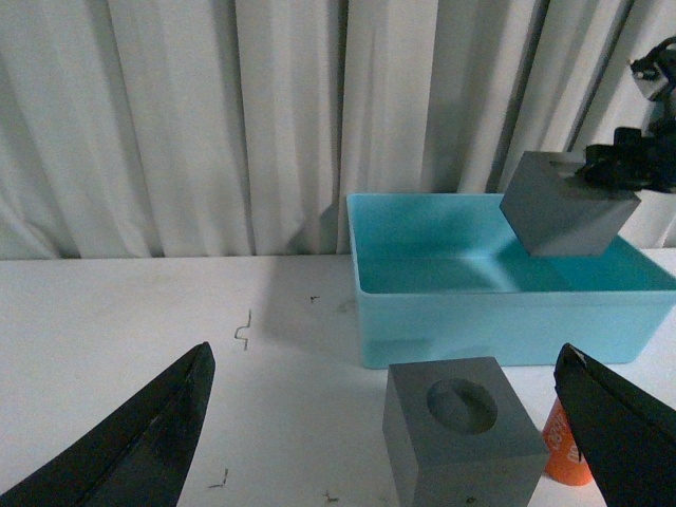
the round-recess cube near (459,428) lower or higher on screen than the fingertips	lower
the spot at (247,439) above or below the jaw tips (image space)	below
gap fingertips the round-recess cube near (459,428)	23.7 cm
